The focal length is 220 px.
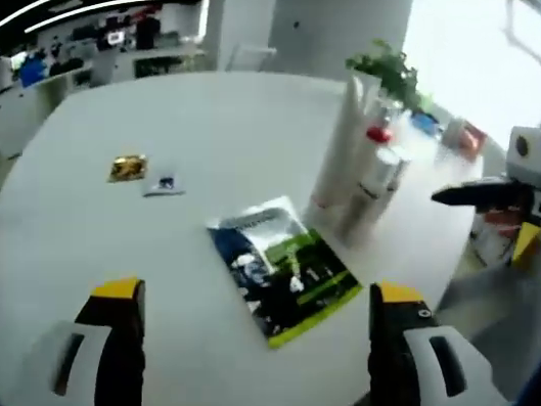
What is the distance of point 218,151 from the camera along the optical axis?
37.0 centimetres

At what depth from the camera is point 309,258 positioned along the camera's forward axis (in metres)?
0.24

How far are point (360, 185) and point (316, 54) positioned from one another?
10.405 feet

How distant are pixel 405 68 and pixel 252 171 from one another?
951 millimetres

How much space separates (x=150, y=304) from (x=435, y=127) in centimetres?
131.4

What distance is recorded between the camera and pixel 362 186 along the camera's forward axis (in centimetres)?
21.6

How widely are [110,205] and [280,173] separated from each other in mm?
265

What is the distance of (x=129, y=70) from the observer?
4.848 ft

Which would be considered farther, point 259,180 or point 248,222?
point 259,180

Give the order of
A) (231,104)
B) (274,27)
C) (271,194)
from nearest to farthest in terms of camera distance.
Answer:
(271,194) < (231,104) < (274,27)

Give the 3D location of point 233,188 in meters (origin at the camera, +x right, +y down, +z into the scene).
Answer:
(-0.052, -0.020, 0.307)

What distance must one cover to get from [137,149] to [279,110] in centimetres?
40.9

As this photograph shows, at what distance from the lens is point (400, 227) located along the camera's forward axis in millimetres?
306

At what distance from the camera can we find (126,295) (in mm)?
79

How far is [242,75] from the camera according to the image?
0.94 m

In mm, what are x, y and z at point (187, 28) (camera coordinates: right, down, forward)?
(-1693, -3657, 3220)

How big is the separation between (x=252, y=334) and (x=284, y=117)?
0.52 metres

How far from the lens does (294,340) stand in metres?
0.17

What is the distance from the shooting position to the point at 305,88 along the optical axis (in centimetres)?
91.8

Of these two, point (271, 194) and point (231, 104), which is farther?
point (231, 104)

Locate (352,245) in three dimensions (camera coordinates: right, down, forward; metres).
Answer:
(0.106, 0.057, 0.265)

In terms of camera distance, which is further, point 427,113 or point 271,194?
point 427,113

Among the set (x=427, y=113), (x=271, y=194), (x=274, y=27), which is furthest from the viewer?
(x=274, y=27)
